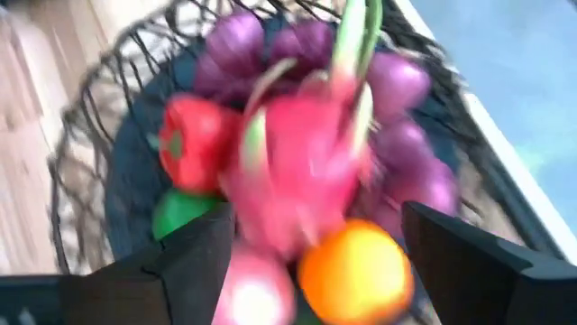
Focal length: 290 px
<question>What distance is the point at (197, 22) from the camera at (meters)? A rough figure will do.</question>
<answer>Approx. 0.34 m</answer>
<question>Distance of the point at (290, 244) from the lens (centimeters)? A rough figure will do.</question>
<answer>Approx. 17 cm</answer>
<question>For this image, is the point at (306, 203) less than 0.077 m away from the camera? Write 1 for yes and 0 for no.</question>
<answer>0</answer>
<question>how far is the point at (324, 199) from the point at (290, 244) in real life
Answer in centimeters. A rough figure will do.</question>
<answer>Approx. 3 cm</answer>
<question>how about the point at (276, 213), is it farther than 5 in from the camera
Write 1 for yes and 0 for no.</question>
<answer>1</answer>
